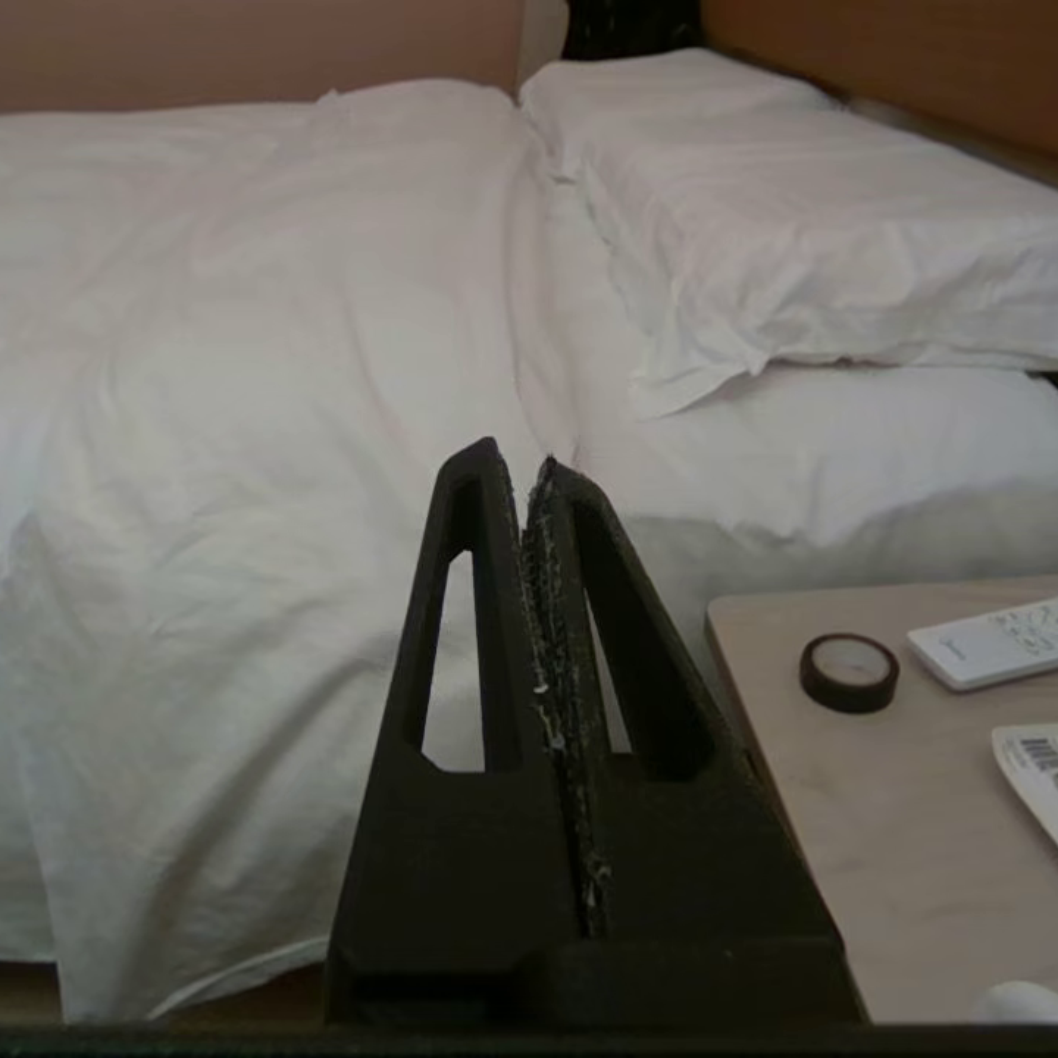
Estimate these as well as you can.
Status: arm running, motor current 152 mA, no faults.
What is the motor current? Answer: The motor current is 152 mA.
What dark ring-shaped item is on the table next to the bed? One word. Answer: Tape
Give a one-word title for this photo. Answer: Bedroom
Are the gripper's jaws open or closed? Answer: The gripper's jaws are closed.
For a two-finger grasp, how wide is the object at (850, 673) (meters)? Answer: About 0.055 metres.
